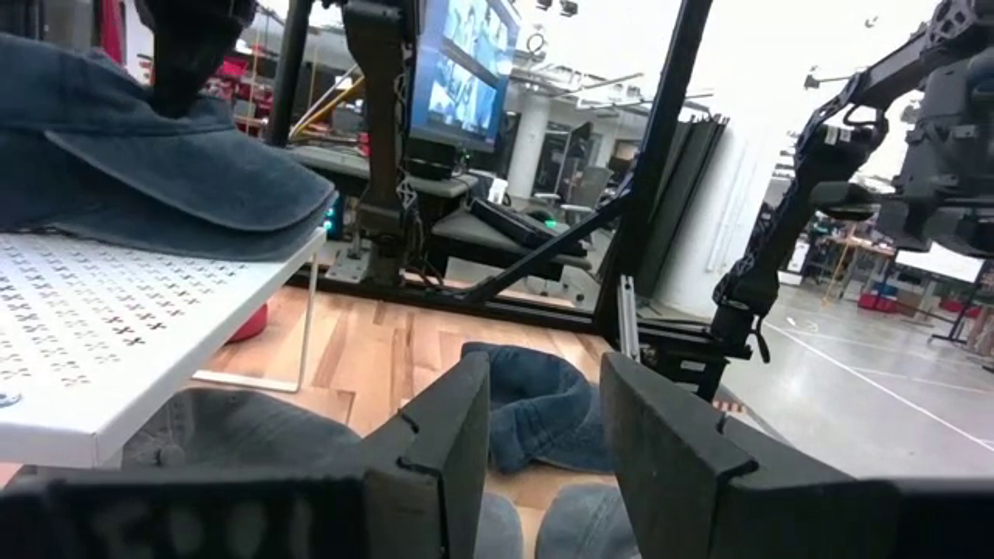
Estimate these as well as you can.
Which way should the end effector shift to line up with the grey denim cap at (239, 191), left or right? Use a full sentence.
To grasp the grey denim cap at (239, 191), the jaws have to slide left.
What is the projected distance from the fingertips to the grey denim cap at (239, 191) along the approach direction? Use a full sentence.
Measured along the approach axis, the fingertips are short of the grey denim cap at (239, 191) by 17 cm.
